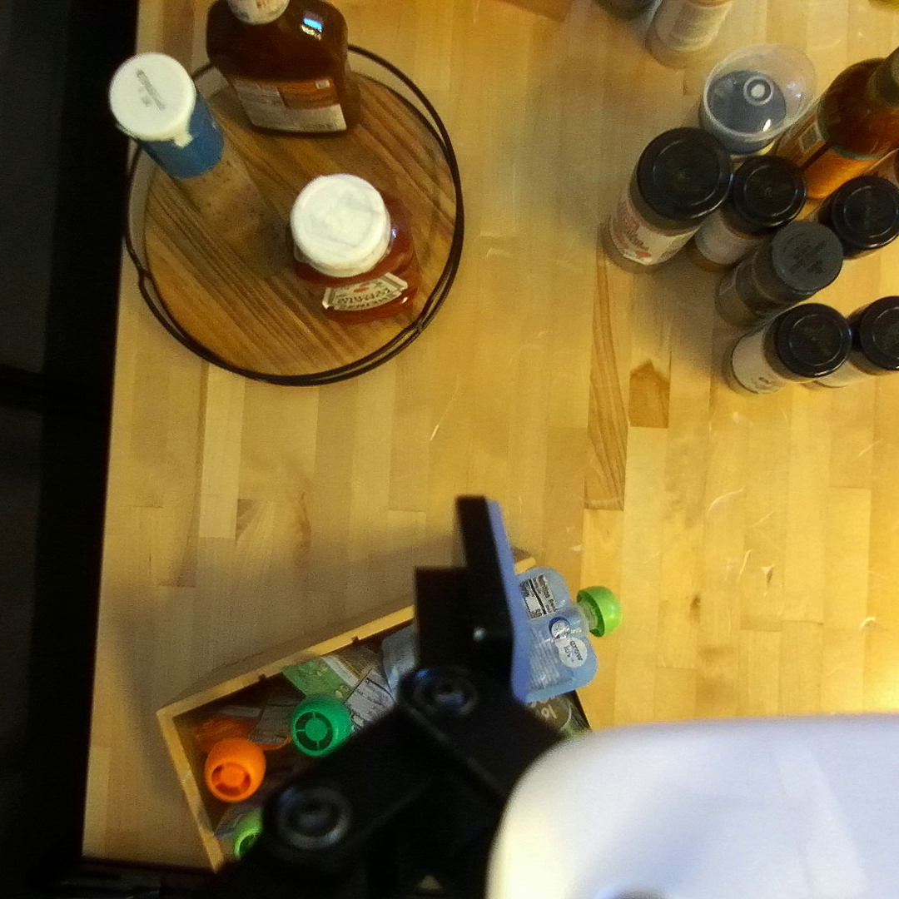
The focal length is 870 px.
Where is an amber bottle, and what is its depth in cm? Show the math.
Position in the image: (278, 38)
Edges: (216, 67), (348, 67)
Apparent span = 348 - 216 = 132 px
Physical span ~ 8.1 cm
Depth = focal length * physical span / apparent span = 870 * 8.1 / 132 = 53.4 cm
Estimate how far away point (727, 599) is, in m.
0.619
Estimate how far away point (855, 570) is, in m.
0.612
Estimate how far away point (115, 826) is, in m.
0.653
